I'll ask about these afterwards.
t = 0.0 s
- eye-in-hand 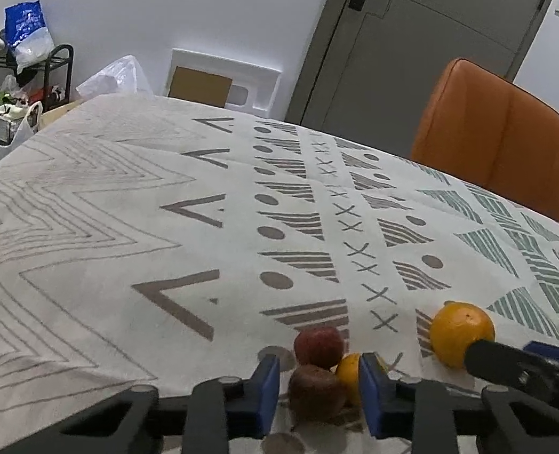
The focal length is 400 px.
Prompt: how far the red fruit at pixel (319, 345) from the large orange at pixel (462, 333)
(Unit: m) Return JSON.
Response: {"value_m": 0.083}

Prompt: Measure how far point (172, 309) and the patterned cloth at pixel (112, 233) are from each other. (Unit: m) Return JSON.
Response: {"value_m": 0.066}

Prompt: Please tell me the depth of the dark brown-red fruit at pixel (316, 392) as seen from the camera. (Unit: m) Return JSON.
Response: {"value_m": 0.149}

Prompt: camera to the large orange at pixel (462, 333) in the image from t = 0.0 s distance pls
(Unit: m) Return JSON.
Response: {"value_m": 0.189}

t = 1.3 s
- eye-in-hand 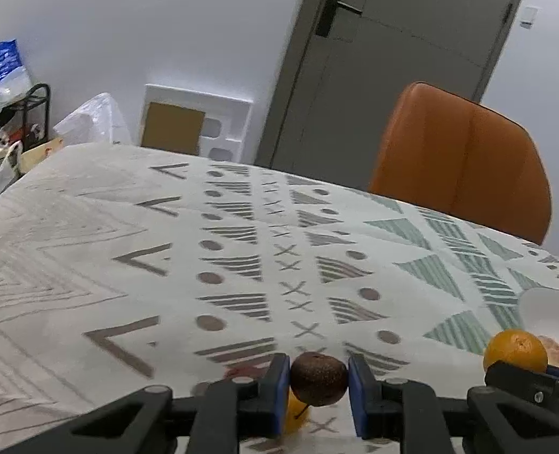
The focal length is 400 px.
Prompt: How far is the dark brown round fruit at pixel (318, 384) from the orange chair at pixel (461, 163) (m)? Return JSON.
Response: {"value_m": 0.744}

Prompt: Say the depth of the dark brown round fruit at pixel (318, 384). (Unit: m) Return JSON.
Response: {"value_m": 0.127}

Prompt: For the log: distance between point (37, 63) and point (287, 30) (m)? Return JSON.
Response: {"value_m": 1.095}

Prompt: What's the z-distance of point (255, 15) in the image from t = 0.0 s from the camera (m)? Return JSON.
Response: {"value_m": 1.396}

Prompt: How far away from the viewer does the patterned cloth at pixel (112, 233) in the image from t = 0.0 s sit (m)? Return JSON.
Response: {"value_m": 0.213}

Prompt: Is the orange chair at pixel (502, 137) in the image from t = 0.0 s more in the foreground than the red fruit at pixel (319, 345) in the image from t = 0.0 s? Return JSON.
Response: {"value": false}

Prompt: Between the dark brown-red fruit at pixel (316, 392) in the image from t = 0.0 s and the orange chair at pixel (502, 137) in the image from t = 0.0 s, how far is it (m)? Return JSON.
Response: {"value_m": 0.750}

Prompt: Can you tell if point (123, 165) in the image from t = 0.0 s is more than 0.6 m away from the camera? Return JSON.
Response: {"value": false}

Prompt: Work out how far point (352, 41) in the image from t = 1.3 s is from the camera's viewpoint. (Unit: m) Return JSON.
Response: {"value_m": 1.460}

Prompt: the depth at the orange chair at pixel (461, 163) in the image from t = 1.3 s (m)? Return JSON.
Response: {"value_m": 0.751}

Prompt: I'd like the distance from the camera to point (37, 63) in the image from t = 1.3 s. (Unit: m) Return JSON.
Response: {"value_m": 1.404}

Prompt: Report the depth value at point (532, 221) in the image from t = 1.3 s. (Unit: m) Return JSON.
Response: {"value_m": 0.740}

